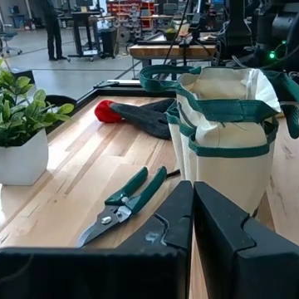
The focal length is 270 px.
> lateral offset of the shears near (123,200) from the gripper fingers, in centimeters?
left: 6.8 cm
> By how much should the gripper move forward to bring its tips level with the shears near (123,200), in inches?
roughly 7.8 in
